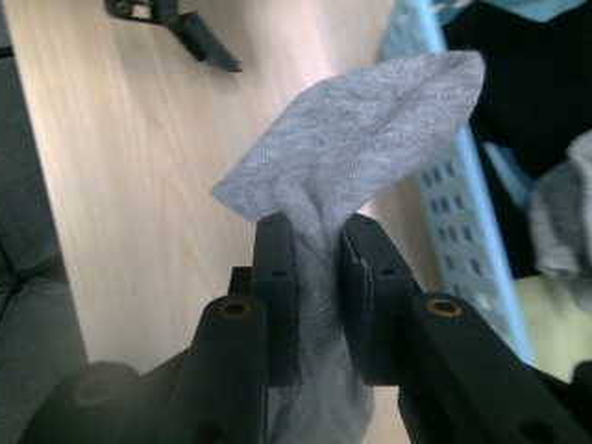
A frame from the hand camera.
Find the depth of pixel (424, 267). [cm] About 23.4 centimeters from the camera.
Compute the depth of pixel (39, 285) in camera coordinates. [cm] Somewhere near 36.5 centimeters.
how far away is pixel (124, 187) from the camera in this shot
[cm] The depth is 23.5 centimeters.
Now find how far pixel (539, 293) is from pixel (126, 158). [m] 0.249 meters
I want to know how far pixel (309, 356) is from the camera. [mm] Roughly 101 millimeters.
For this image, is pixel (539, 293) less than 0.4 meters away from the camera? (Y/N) Y
